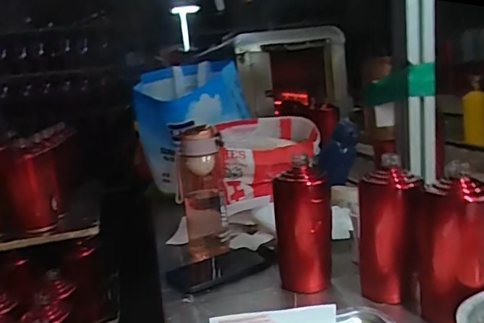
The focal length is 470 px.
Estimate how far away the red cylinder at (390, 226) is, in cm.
62.7
